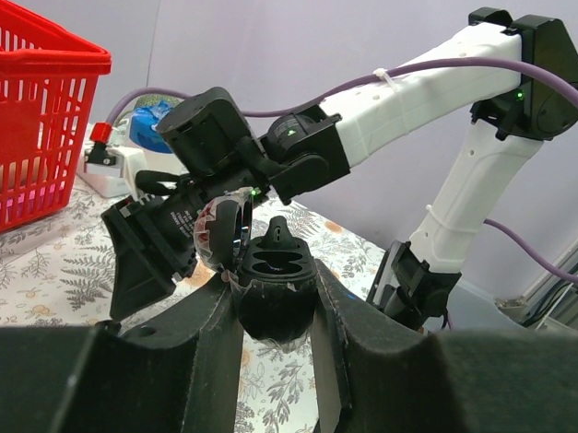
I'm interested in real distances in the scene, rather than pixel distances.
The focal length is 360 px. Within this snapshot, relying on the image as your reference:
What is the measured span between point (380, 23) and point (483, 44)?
16.80 inches

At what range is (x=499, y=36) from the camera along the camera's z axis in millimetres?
322

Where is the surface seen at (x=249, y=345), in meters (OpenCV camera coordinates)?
(-0.050, 0.162, 0.453)

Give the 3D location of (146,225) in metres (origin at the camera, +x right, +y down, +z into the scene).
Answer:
(-0.132, 0.008, 0.330)

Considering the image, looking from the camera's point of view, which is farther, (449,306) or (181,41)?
(181,41)

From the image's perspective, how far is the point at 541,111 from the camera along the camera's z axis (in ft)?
1.163

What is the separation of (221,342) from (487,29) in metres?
0.383

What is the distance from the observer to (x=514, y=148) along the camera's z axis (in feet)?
1.267

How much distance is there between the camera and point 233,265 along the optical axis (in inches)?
4.06

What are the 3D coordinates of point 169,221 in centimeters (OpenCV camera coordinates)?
(-11.4, 0.5, 34.2)

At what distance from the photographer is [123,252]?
0.337 meters

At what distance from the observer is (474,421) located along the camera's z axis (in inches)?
1.17

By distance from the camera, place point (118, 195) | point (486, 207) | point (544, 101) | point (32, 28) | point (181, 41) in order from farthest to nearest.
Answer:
point (181, 41) > point (118, 195) > point (32, 28) > point (486, 207) > point (544, 101)

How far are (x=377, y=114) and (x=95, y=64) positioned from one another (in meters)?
0.334

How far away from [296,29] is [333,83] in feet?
0.446

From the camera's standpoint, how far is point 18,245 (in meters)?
0.452

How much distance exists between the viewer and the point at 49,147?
1.457 feet

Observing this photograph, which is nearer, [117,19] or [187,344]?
[187,344]

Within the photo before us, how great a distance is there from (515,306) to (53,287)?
825 mm

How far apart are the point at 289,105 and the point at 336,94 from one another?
0.479m

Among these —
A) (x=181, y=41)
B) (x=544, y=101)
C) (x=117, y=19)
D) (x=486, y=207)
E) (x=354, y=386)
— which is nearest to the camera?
(x=354, y=386)

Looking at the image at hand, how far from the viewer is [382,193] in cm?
80.5

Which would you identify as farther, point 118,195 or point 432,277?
point 118,195
